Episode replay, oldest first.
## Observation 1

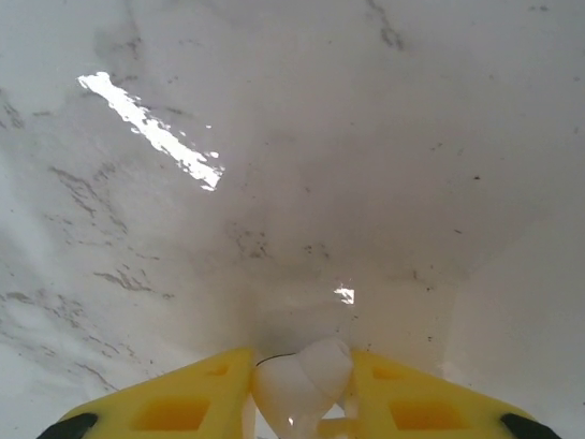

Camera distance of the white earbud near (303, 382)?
8.4 cm
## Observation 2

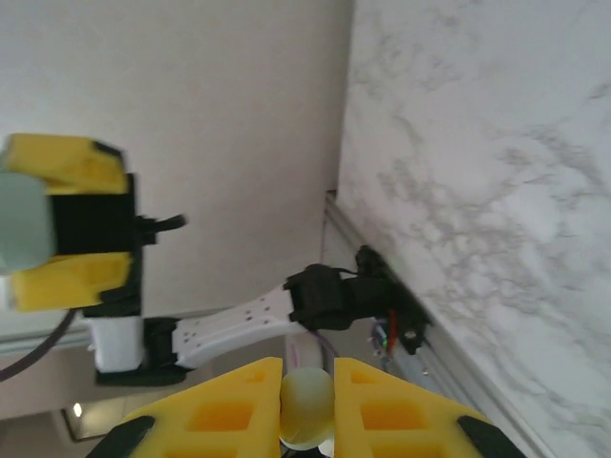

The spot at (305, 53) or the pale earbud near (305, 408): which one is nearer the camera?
the pale earbud near (305, 408)
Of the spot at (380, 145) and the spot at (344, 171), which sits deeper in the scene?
the spot at (344, 171)
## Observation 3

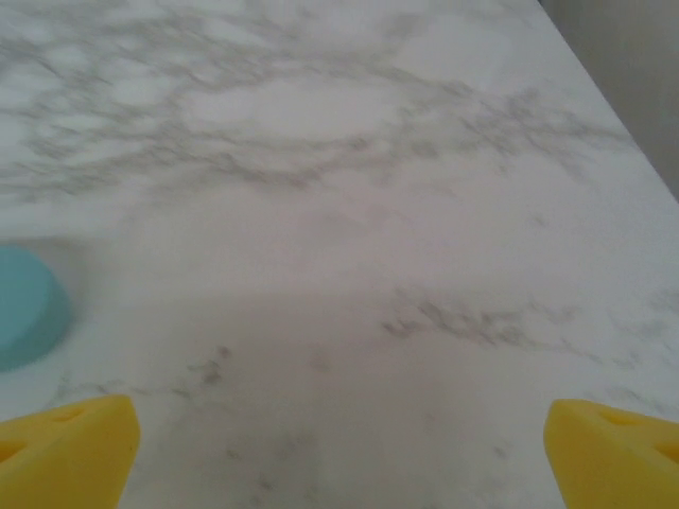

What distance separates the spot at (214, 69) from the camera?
23.6 cm
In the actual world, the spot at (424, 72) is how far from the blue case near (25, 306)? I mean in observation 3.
24.8 cm
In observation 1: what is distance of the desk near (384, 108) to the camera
6.8 cm
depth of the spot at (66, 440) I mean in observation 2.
302.5 cm
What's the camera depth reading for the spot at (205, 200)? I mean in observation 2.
74.9 cm
